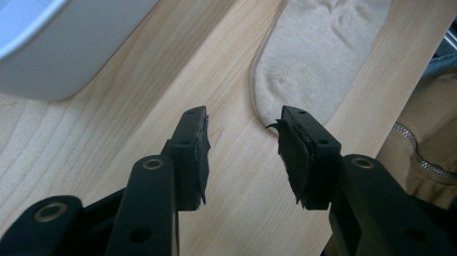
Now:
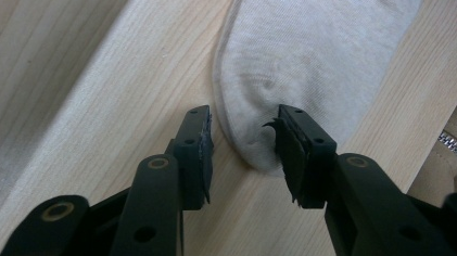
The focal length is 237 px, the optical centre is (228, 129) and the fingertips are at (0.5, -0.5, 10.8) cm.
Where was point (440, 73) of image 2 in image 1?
[394, 79]
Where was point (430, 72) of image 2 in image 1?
[387, 78]
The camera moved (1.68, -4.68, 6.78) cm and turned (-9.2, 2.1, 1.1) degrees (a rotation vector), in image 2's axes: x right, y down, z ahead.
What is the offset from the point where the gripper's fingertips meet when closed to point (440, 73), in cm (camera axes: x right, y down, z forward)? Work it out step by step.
Same point in image 1: (394, 79)
Lens distortion: small
Corrected for the turn = (394, 79) rotated by (9.2, -2.1, -1.1) degrees = (388, 36)
Parallax in x = 388 − 440 = -52 px
Pixels from centre = 388 − 228 = 160 px
Depth = (focal length × move right − pixels from centre × move ahead) / parallax = (237 × 1.68 − 160 × 6.78) / (-52) = (398.16 − 1084.8) / (-52) = -686.64 / (-52) = 13.2 cm
Right of the camera ≈ 12.0 cm
Down from the camera ≈ -3.1 cm
From the fingertips = (right, down, depth) − fingertips = (12.0, -3.1, 13.2) − (0.5, -0.5, 10.8) = (11.5, -2.6, 2.4) cm
Would the fingertips close on that exact spot? no
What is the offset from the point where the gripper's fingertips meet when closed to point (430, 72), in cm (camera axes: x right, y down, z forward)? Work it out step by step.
Same point in image 1: (387, 78)
Lens distortion: small
Corrected for the turn = (387, 78) rotated by (9.2, -2.1, -1.1) degrees = (381, 35)
Parallax in x = 381 − 430 = -49 px
Pixels from centre = 381 − 228 = 153 px
Depth = (focal length × move right − pixels from centre × move ahead) / parallax = (237 × 1.68 − 153 × 6.78) / (-49) = (398.16 − 1037.34) / (-49) = -639.18 / (-49) = 13.0 cm
Right of the camera = (x − centre x) × depth / focal length = (430 − 228) × 13.0 / 237 = 11.1 cm
Down from the camera = (y − centre y) × depth / focal length = (72 − 129) × 13.0 / 237 = -3.1 cm
From the fingertips = (right, down, depth) − fingertips = (11.1, -3.1, 13.0) − (0.5, -0.5, 10.8) = (10.6, -2.6, 2.2) cm
Would the fingertips close on that exact spot? no
